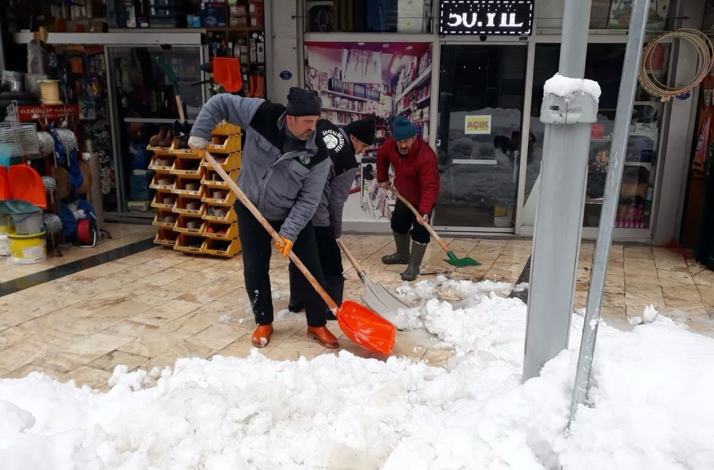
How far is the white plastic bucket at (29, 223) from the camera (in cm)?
597.3
